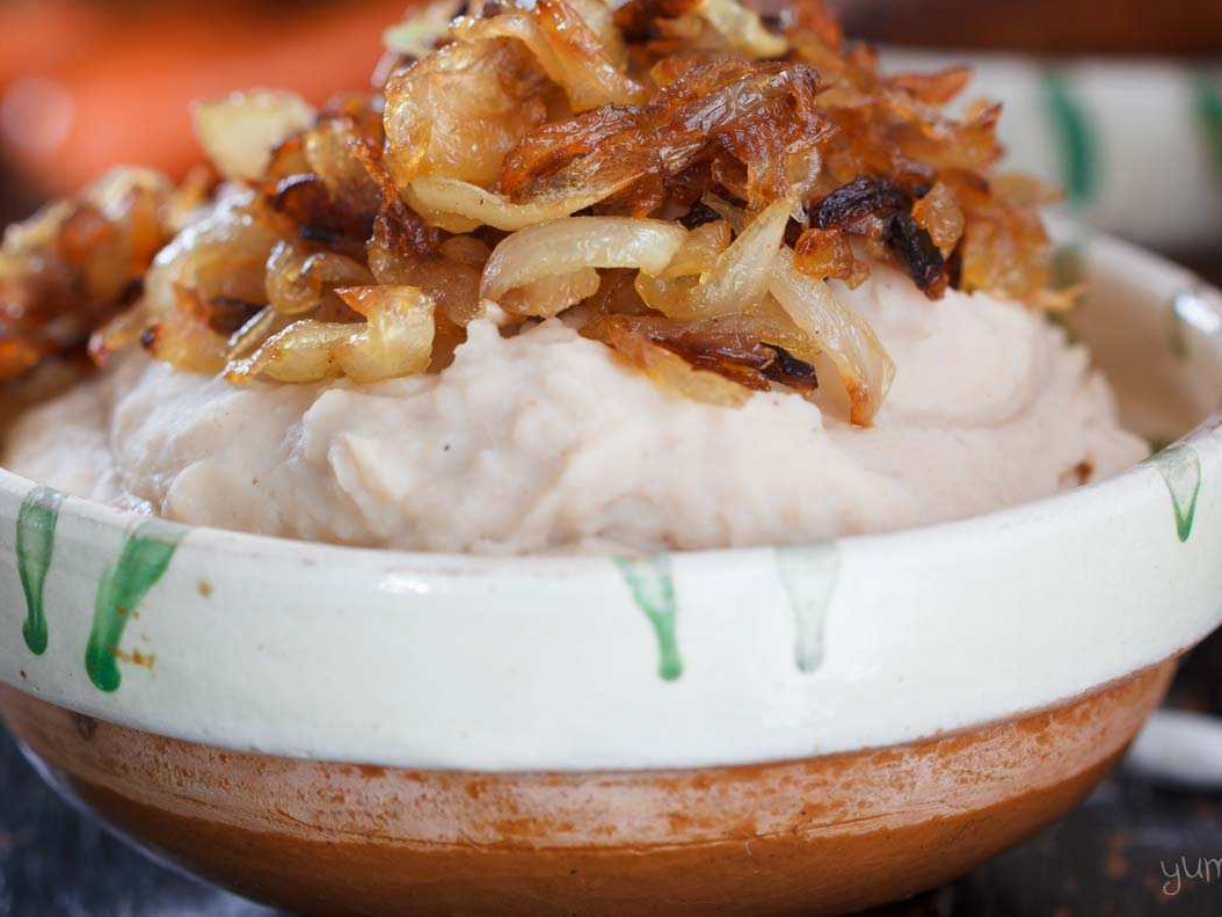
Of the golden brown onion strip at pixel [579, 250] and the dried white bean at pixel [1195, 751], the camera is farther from the dried white bean.
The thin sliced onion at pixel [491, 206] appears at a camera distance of 268 millimetres.
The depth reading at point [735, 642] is 246 millimetres.
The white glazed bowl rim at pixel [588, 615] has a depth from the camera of 244 millimetres.
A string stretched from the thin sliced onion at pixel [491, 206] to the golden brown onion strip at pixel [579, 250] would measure 10 millimetres.
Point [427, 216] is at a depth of 273 millimetres.
